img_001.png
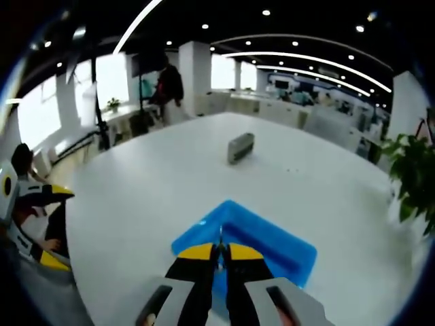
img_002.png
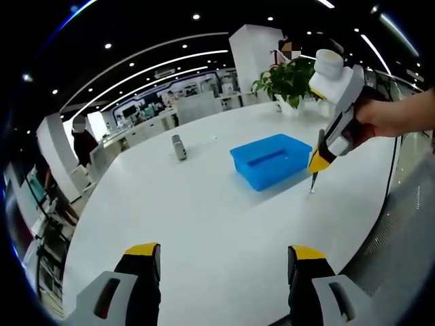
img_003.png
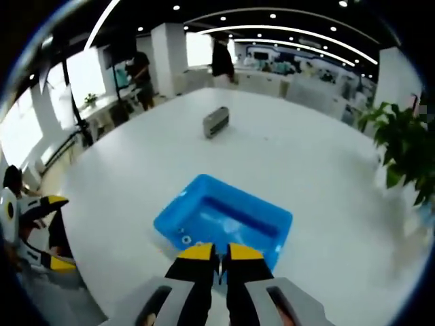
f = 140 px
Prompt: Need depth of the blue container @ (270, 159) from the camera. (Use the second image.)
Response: 14.6 inches

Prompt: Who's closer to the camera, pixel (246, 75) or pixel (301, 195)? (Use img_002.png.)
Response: Pixel (301, 195)

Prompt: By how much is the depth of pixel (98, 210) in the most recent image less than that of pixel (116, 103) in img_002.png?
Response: 145.1 inches

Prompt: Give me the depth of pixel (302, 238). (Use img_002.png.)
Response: 7.3 inches

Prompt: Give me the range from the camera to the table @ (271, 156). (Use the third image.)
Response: 14.3 inches

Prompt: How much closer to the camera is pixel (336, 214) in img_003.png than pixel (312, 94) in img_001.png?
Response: 139.2 inches

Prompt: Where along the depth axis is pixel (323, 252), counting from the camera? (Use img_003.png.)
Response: 7.0 inches

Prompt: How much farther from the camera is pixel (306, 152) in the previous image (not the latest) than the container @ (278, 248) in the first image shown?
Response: 3.9 inches

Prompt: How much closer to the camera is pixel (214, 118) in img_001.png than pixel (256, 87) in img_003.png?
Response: 50.7 inches

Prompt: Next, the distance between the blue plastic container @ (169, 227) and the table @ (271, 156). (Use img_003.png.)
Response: 11.7 inches

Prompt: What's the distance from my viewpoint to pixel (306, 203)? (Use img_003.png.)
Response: 10.0 inches

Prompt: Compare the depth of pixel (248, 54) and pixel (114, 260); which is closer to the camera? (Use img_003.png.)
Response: Pixel (114, 260)

